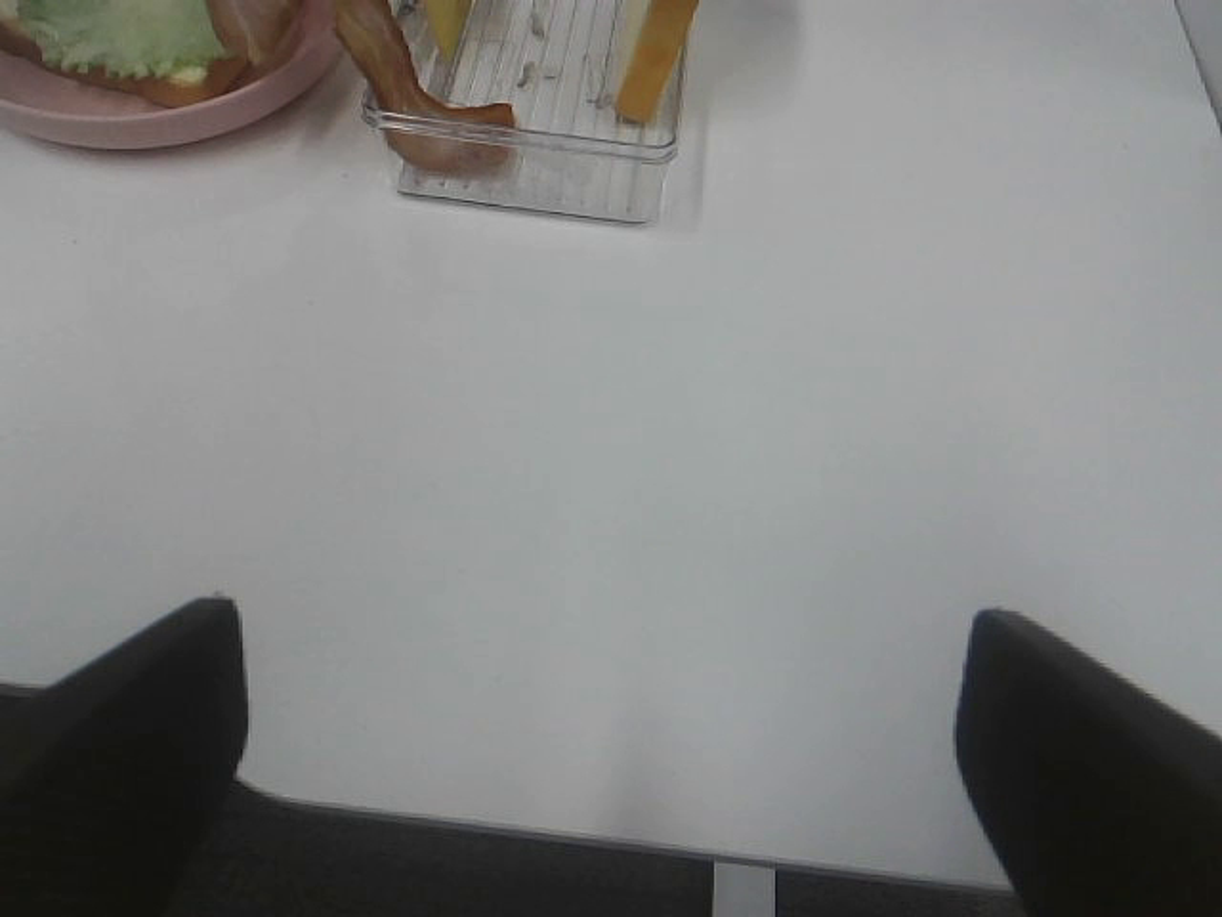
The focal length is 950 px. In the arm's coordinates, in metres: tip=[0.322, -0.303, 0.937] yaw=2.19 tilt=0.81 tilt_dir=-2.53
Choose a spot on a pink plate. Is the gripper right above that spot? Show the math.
Pink plate: pixel (44, 106)
Spot straight below the gripper: (584, 797)
Offset right in the picture ≈ -0.246 m
Offset up in the picture ≈ 0.294 m
Picture right, in the arm's axes = (cos(yaw), sin(yaw)) = (cos(2.19), sin(2.19)) = (-0.580, 0.814)
Picture up, in the arm's axes = (-sin(yaw), cos(yaw)) = (-0.814, -0.580)
Move = offset right × picture right + offset up × picture up = -0.246 × (-0.580, 0.814) + 0.294 × (-0.814, -0.580) = (-0.097, -0.371) m
New position = tip + move = (0.322, -0.303) + (-0.097, -0.371) = (0.225, -0.674) m
Distance to move = √((-0.097)² + (-0.371)²) = 0.383 m
Lined up (within 0.02 m)? 0.383 ≥ 0.02, so no
